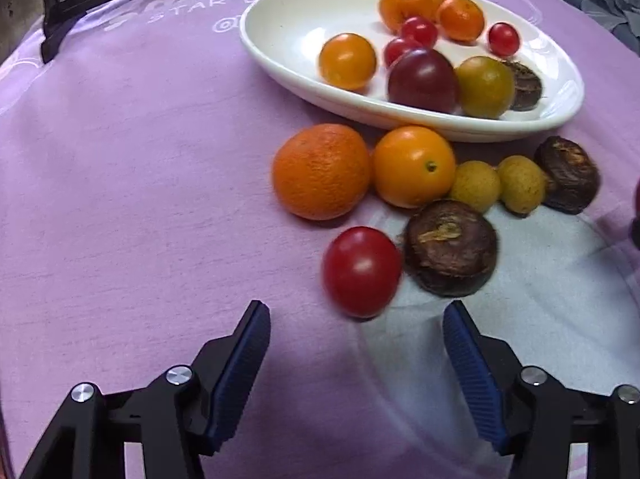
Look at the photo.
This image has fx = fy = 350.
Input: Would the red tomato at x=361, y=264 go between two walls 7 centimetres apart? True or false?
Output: True.
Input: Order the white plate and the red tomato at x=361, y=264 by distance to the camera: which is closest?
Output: The red tomato.
